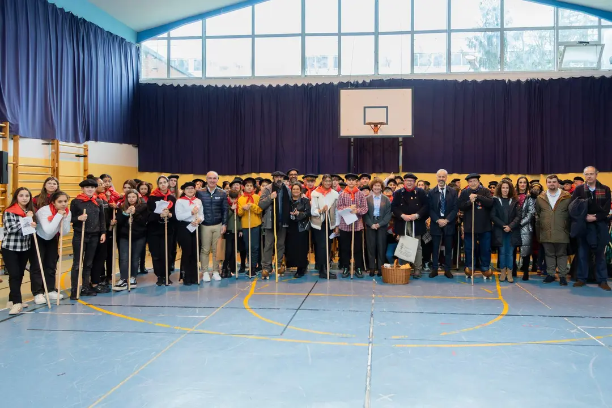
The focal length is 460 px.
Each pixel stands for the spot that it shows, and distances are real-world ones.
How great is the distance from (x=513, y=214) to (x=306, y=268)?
327cm

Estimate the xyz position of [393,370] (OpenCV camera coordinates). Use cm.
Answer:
(66, 126, 347)

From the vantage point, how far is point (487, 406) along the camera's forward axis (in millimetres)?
2916

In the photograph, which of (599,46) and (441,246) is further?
(599,46)

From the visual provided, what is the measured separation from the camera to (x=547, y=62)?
1199cm

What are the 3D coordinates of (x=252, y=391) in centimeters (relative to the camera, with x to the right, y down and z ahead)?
(-37, 128, 315)

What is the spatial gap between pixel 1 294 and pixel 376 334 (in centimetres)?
505

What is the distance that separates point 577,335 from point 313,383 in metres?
2.69

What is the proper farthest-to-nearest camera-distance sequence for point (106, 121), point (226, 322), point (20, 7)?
point (106, 121), point (20, 7), point (226, 322)

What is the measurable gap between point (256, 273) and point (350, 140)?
584cm

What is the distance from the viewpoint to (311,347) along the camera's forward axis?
157 inches

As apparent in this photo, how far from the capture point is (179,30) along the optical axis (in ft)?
42.9

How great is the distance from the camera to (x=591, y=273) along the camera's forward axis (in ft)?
22.6

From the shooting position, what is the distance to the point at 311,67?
41.8ft

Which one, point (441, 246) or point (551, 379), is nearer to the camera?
point (551, 379)

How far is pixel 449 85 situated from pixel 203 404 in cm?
1100

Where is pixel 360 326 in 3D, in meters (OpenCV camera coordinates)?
(0.54, 1.22, 4.58)

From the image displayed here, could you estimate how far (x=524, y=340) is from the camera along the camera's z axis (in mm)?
4133

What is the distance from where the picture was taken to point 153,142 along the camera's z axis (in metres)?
13.0

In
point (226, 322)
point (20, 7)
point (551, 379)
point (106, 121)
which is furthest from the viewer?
point (106, 121)

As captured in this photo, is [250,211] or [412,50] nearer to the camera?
[250,211]

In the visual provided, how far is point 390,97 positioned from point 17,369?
9801mm

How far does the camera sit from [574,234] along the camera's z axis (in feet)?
20.9
